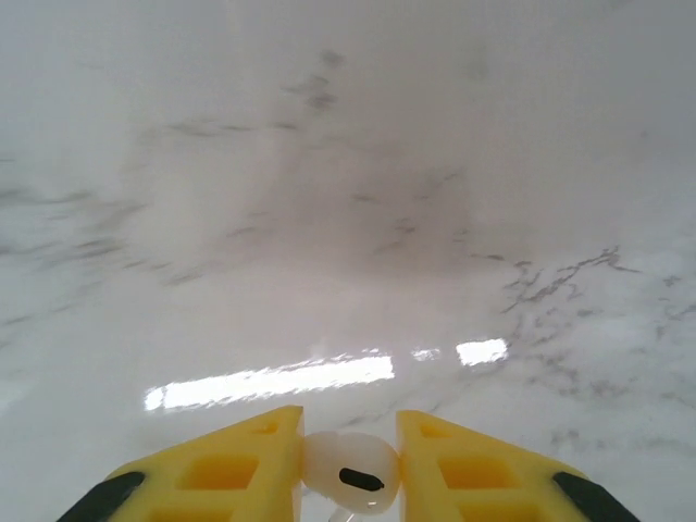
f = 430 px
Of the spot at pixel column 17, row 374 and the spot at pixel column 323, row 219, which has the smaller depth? the spot at pixel column 323, row 219
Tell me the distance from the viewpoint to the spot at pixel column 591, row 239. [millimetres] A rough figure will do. 116 millimetres
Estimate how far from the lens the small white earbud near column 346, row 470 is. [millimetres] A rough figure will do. 93 millimetres
